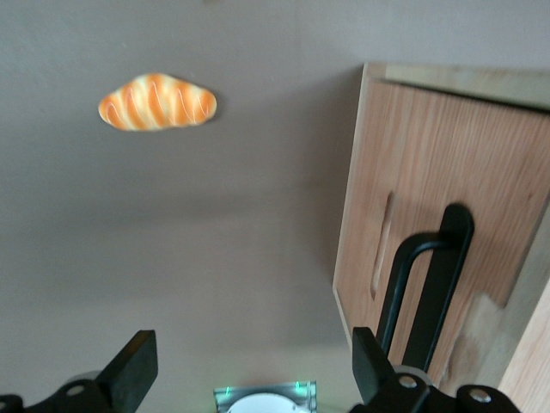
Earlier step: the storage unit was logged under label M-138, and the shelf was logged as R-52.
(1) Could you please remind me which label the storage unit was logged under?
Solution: M-138
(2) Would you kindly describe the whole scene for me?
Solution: A croissant-like bread item with orange-brown stripes lies on a plain grey surface. To the right is a light wooden cabinet or box with a black handle, and dark gripper fingers reach in from the bottom edge. Between the fingers, part of a pale round object with a greenish, see-through edge is visible.
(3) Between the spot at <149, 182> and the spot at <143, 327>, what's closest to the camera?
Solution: The spot at <149, 182>.
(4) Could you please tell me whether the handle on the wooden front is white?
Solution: No, the handle is black.
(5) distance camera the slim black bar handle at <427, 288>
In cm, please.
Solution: 23.4 cm.
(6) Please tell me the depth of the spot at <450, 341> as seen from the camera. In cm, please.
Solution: 21.1 cm.
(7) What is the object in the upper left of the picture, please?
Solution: It is a striped, orange-brown bread item that looks like a croissant.
